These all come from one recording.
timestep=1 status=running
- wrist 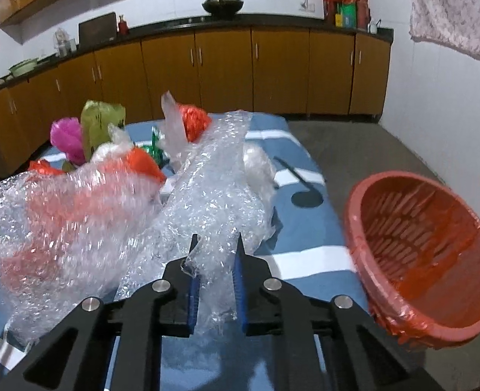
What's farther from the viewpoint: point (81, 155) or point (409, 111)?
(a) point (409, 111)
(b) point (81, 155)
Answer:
(a) point (409, 111)
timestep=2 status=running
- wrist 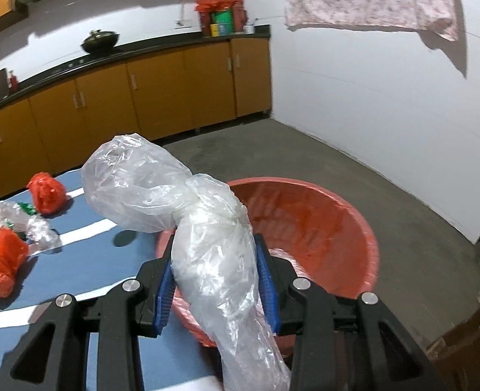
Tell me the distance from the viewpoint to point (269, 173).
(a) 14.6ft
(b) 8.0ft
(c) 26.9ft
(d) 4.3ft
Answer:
(d) 4.3ft
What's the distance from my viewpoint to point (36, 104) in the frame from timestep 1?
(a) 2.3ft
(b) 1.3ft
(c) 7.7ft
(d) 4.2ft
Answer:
(d) 4.2ft
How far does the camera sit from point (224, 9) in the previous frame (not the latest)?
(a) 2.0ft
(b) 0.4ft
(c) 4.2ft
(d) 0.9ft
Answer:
(c) 4.2ft
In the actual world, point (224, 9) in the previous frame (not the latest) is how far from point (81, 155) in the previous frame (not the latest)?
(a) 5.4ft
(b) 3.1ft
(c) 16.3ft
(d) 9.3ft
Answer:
(a) 5.4ft
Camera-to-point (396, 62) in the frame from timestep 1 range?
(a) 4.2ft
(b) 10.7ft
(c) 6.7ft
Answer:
(a) 4.2ft
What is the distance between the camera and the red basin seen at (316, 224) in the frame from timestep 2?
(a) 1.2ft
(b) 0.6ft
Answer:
(a) 1.2ft
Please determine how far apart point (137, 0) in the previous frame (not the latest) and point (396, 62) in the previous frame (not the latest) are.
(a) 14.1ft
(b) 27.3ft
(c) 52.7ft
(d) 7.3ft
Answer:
(d) 7.3ft
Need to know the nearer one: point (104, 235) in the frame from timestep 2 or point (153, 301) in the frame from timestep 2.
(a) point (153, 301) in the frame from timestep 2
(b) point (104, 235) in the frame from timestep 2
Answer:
(a) point (153, 301) in the frame from timestep 2
